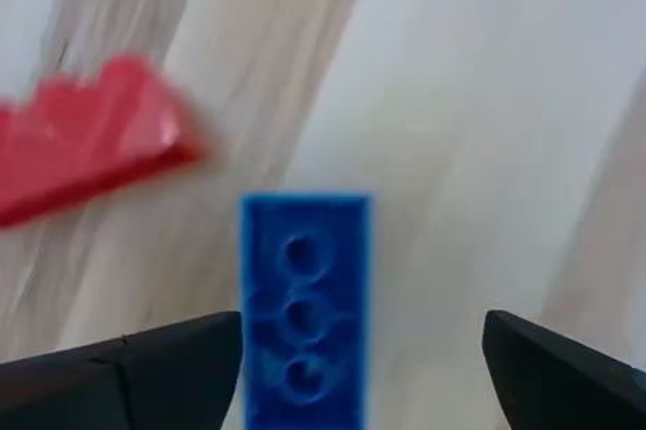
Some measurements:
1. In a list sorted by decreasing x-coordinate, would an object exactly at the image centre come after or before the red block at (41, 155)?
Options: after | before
before
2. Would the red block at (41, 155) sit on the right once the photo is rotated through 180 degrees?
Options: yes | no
yes
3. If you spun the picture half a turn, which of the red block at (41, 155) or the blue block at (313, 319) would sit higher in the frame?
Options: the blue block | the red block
the blue block
